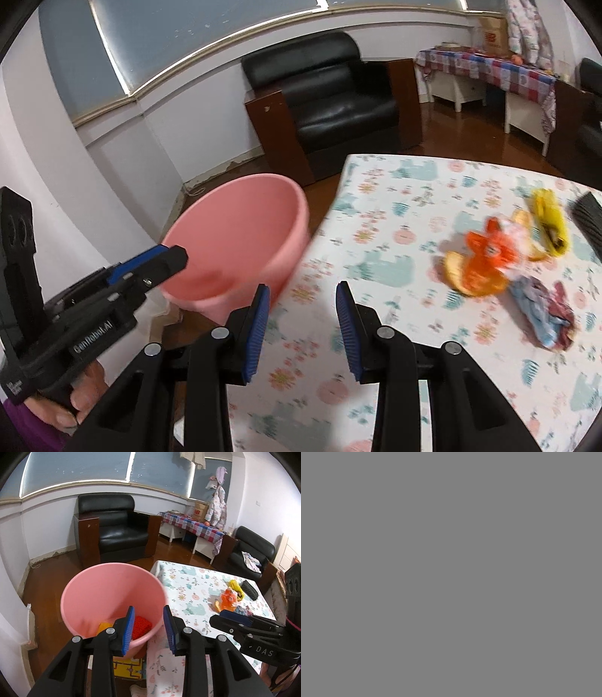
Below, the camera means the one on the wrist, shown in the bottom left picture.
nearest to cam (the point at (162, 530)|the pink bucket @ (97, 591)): the pink bucket @ (97, 591)
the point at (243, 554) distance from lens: 1.2 m
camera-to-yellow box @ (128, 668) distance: 0.3 m
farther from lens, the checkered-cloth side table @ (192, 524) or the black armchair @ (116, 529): the checkered-cloth side table
